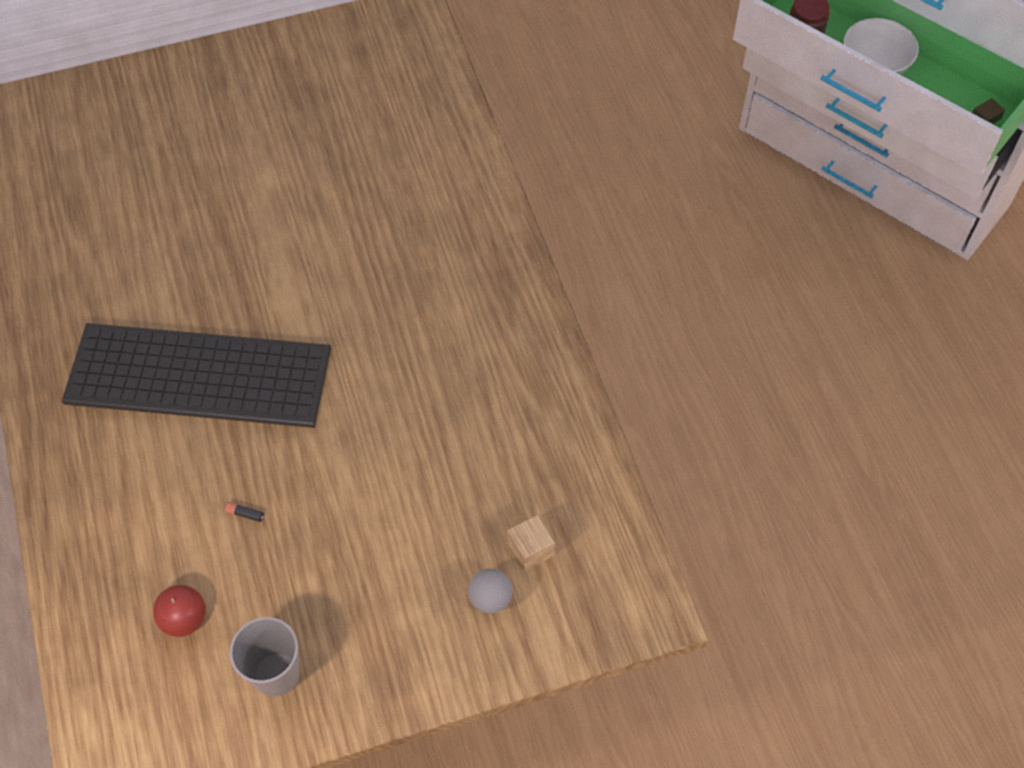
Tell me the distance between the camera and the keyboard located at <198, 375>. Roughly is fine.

1.9 m

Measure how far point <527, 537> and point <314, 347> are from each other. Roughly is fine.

0.4 m

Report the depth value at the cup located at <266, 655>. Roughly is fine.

1.7 m

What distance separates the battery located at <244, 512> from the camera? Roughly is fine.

1.8 m

